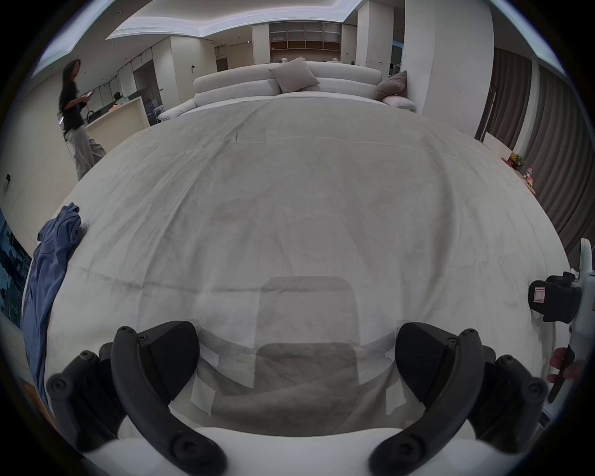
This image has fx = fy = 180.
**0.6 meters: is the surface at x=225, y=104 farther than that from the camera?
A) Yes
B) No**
A

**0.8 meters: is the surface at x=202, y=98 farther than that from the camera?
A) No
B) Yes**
B

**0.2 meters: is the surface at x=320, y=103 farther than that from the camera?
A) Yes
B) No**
A

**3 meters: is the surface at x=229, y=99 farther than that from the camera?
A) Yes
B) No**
B

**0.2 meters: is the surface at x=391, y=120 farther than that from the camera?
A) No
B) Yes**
B

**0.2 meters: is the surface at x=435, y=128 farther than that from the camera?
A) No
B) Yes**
B

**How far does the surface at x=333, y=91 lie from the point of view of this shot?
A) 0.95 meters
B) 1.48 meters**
B

